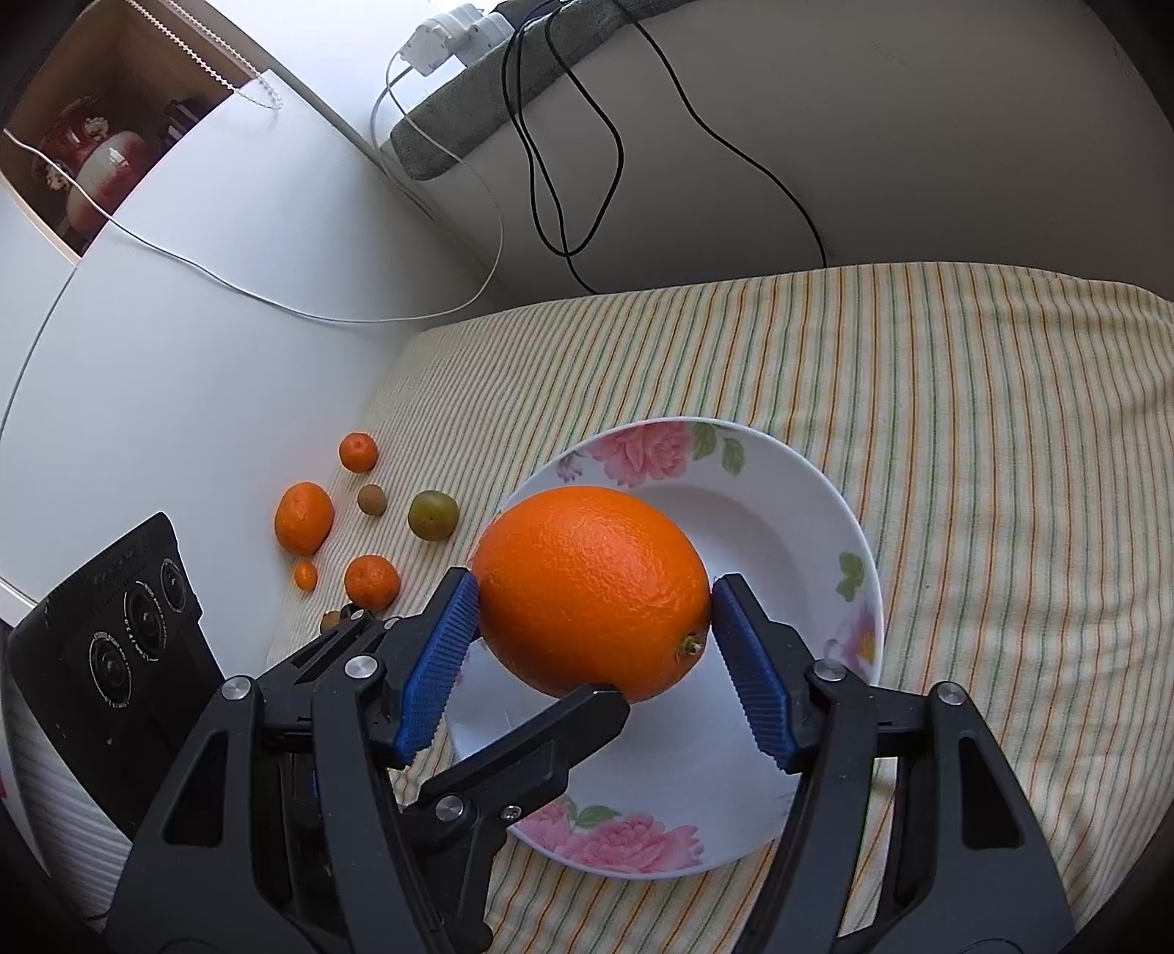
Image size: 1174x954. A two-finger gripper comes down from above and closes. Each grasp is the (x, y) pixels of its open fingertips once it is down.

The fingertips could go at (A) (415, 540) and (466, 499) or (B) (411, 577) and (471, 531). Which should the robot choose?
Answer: A

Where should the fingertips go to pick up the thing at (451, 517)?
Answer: [[404, 558], [481, 477]]

